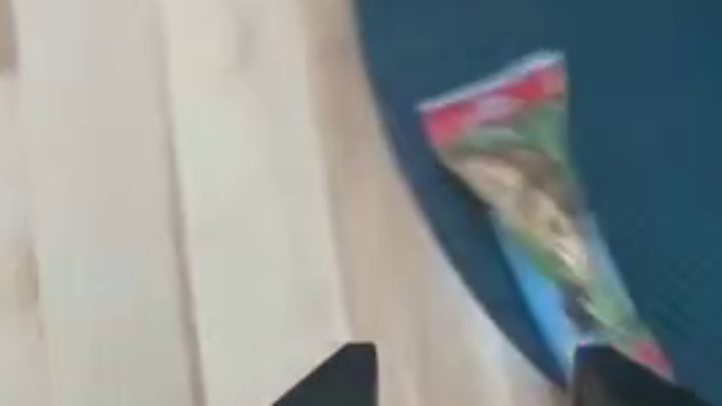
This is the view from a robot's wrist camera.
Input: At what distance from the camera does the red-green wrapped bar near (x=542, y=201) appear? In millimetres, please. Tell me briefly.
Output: Around 244 mm.
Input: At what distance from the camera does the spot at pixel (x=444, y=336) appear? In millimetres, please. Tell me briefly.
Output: Around 259 mm.
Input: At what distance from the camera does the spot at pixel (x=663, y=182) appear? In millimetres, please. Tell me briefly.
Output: Around 268 mm.
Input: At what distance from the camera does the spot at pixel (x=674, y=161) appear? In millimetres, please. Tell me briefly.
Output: Around 270 mm.
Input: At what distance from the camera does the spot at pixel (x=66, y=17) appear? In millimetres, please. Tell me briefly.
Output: Around 277 mm.
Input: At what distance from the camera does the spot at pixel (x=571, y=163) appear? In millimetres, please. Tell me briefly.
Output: Around 269 mm.
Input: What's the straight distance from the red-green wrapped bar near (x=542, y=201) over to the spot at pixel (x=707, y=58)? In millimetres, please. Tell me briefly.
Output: Looks like 82 mm.
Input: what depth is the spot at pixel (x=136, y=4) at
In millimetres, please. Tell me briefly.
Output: Approximately 278 mm.
